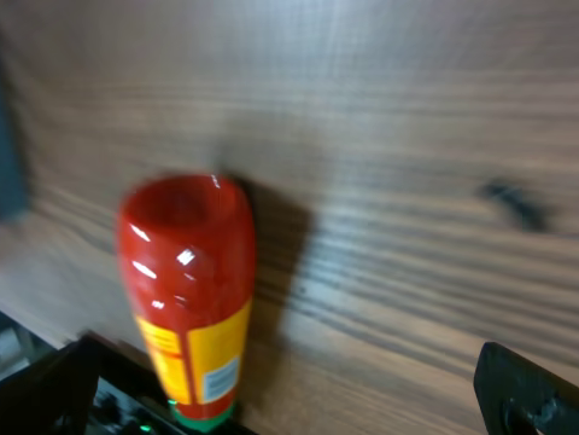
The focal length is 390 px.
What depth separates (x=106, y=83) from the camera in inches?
8.97

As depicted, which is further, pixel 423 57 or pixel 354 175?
pixel 354 175

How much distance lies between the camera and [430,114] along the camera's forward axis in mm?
134

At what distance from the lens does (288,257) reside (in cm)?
19.3

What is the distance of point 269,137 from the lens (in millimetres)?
175

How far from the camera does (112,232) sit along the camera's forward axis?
283 mm

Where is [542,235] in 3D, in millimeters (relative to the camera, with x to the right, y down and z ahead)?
(82, 6, 127)

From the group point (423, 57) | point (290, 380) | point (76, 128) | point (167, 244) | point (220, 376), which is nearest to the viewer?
point (423, 57)

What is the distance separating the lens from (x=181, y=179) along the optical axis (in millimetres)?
179

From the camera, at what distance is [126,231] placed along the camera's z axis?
15.8 centimetres

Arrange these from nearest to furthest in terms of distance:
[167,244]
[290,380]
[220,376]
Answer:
[167,244] < [220,376] < [290,380]

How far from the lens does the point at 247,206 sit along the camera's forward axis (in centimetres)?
18.0

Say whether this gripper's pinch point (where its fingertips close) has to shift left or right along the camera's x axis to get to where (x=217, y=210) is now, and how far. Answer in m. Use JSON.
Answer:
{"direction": "left", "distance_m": 0.030}

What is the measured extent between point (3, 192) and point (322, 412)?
309mm

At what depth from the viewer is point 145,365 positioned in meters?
0.330

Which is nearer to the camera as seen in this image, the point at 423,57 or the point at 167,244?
the point at 423,57

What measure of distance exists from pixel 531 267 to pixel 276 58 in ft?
0.402

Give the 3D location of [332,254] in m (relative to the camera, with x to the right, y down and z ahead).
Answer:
(0.019, 0.017, 0.177)

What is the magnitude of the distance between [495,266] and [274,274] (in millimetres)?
104

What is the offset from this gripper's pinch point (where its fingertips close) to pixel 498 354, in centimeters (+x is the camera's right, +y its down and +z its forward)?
(4.7, -0.4, -0.9)

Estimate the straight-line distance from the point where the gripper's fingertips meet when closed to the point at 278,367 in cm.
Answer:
14.4

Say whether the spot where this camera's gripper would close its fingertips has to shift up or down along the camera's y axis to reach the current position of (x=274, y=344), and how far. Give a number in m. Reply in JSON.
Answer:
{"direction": "down", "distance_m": 0.038}

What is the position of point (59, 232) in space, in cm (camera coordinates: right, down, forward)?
(-19.9, 1.3, 33.5)

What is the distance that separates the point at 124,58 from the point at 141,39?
0.019m

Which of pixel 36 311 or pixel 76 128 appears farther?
pixel 36 311

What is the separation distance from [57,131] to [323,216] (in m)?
0.220
